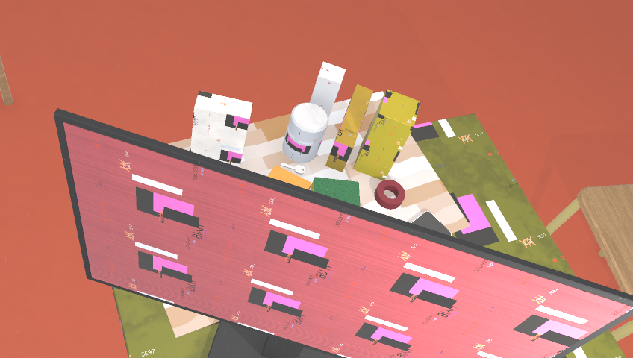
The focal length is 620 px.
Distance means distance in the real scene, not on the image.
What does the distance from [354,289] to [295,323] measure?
0.157 m

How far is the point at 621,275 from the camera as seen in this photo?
1697 millimetres

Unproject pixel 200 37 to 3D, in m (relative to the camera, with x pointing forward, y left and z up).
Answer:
(2.479, 0.462, 0.562)

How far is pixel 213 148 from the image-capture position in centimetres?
114.8

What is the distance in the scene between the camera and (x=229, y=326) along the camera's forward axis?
104.1cm

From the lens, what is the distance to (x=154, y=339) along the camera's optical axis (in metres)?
1.013

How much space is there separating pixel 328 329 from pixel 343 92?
172.0 centimetres

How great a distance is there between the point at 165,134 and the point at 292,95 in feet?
1.714

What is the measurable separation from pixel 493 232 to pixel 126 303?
28.66 inches

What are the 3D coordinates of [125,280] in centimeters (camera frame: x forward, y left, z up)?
(88.4, 27.2, -14.5)

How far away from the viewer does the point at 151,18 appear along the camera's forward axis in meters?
2.479

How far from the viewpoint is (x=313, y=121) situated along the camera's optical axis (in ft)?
3.923

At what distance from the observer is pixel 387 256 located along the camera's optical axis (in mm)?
668

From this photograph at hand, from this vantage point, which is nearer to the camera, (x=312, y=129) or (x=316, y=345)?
(x=316, y=345)

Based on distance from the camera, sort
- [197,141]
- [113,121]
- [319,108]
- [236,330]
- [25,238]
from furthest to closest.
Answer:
[113,121] → [25,238] → [319,108] → [197,141] → [236,330]

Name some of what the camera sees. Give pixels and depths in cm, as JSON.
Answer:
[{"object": "box", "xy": [349, 128], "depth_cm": 123.7}, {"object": "can", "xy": [304, 132], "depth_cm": 118.6}]

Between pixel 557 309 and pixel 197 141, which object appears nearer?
pixel 557 309

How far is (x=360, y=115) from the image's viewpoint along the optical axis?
1.262 metres
